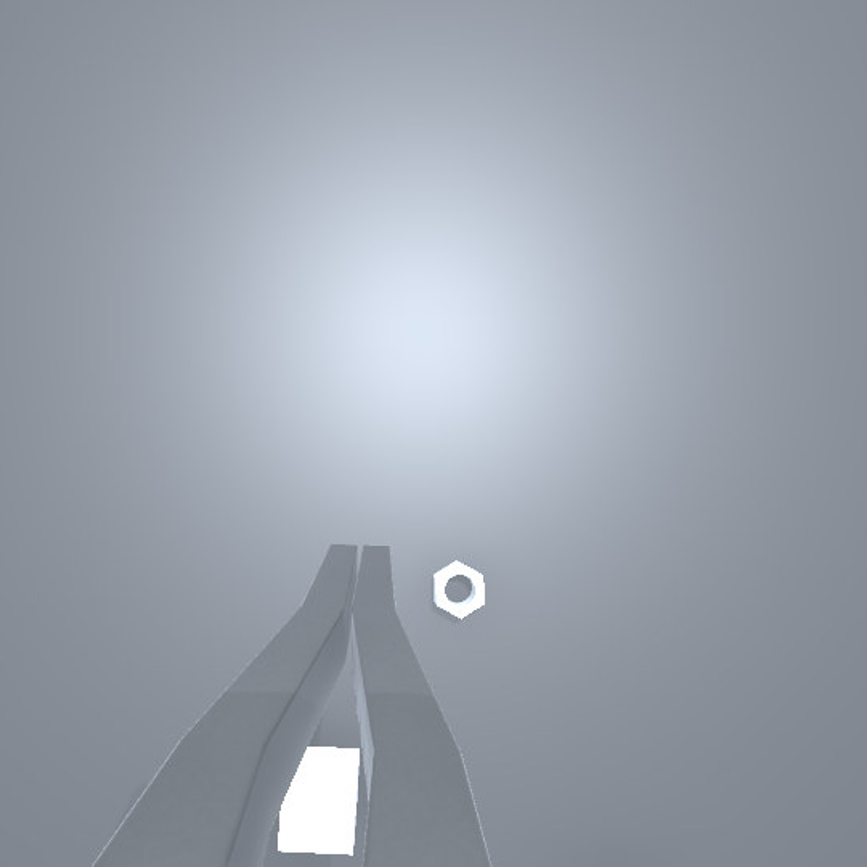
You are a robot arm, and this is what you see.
<question>The nut left of the gripper? Return JSON.</question>
<answer>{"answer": false}</answer>
<question>Where is pixel (671, 382) relative to my fingertips, in my own frame? Answer in cm. Return JSON. Count right and up and forward as positive.</question>
<answer>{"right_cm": 12.2, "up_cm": 0.1, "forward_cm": 16.4}</answer>
<question>What translation, sideways and vertical only, points the jaws at the block? Answer in cm. Return JSON. Positive means right and up.</question>
<answer>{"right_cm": -2.2, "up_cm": -13.1}</answer>
<question>Relative to the gripper, how far over to the left or right is pixel (93, 142)? Answer in cm. Return JSON. Count right as positive.</question>
<answer>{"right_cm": -13.6}</answer>
